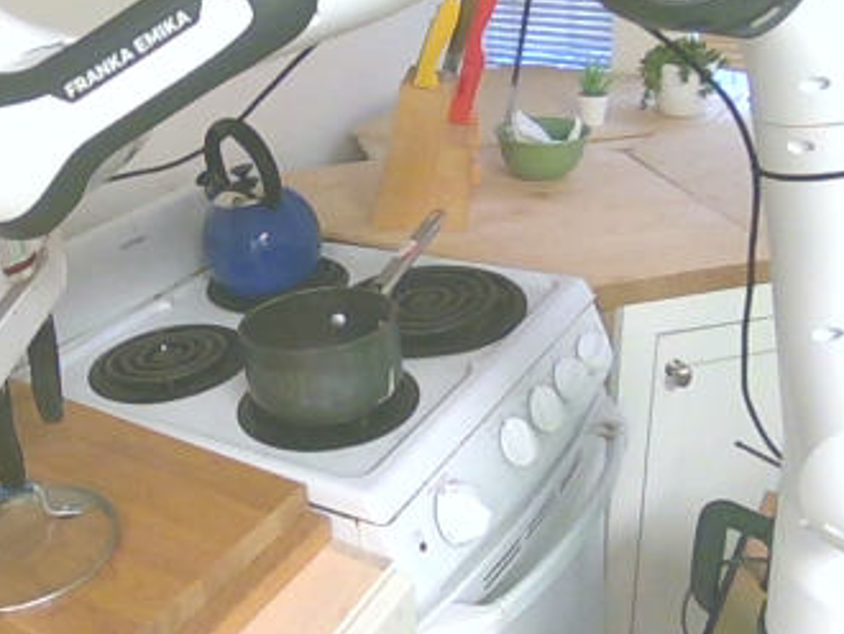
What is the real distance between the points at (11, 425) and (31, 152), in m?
0.257
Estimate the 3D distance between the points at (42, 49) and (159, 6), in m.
0.152
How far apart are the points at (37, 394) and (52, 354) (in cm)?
3.7
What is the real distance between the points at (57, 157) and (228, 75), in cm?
10.9
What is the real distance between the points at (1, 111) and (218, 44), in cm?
12.9
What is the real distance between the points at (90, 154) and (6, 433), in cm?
27.2
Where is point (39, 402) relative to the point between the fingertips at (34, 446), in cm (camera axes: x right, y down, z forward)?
-0.4, -3.1, 3.0
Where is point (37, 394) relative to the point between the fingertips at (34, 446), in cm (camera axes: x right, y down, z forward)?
-0.5, -3.8, 2.8
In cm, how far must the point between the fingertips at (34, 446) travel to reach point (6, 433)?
7.2
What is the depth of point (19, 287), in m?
0.769
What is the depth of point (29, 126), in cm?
57.4
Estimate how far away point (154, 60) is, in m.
0.559
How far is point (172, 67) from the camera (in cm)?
56.0
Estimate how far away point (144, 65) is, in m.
0.560
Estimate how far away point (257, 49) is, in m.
0.556
